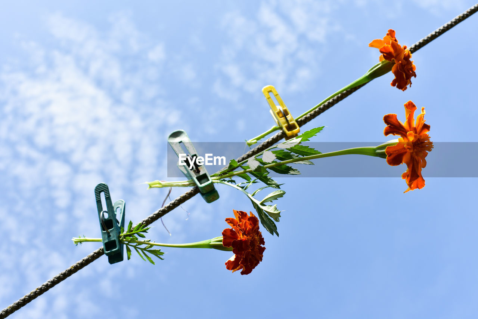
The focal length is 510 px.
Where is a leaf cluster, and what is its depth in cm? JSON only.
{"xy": [264, 171], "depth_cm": 42.2}
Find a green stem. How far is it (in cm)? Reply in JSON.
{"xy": [347, 151], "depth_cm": 40.0}
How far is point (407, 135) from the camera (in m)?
0.373
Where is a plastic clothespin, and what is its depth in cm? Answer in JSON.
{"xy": [111, 223], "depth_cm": 41.9}
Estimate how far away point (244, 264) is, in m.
0.394
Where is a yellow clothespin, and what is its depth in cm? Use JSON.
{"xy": [281, 113], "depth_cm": 46.2}
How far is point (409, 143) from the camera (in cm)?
37.3
